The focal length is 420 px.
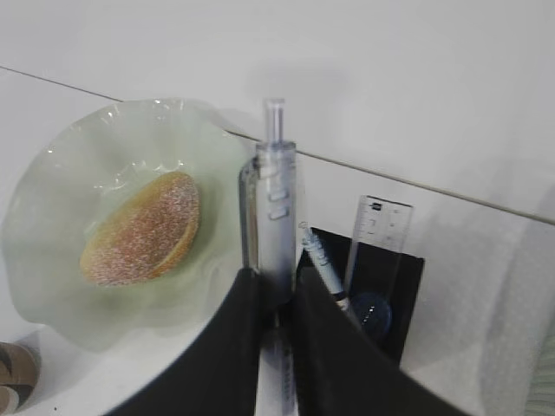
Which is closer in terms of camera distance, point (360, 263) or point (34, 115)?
point (360, 263)

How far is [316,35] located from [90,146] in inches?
10.25

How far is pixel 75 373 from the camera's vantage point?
0.363m

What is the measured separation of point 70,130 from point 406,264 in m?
0.319

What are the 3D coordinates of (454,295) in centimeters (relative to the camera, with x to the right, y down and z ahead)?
(13.8, 8.3, 33.7)

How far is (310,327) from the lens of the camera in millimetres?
86

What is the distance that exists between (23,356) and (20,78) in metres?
0.332

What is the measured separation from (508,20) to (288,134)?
25.1cm

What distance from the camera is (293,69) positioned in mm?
454

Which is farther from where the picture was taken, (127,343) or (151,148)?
(151,148)

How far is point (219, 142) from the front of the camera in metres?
0.380

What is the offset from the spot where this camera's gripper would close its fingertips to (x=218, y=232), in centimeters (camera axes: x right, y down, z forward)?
(-5.3, 1.2, 26.4)

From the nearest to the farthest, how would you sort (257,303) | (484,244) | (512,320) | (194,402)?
(194,402), (257,303), (512,320), (484,244)

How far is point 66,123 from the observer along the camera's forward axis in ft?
1.560

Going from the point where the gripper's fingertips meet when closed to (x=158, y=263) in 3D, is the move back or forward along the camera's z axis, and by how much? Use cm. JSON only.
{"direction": "forward", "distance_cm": 23.0}

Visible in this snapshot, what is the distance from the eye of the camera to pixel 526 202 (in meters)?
0.358

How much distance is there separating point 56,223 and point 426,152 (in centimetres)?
34.4

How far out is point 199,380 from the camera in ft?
0.224

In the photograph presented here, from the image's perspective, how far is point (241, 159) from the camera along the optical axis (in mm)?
369

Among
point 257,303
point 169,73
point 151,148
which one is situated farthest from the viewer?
point 169,73

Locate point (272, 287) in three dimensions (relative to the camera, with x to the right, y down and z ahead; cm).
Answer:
(-0.2, 2.6, 11.5)

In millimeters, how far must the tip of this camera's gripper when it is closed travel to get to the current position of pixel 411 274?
157

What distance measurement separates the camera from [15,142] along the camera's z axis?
1.567 ft

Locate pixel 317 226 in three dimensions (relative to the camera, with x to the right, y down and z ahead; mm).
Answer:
(35, 32, 381)

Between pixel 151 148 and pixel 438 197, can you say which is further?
pixel 151 148

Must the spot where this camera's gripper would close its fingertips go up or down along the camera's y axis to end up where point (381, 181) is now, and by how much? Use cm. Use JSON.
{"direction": "up", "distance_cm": 3.4}

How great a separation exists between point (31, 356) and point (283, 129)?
301mm
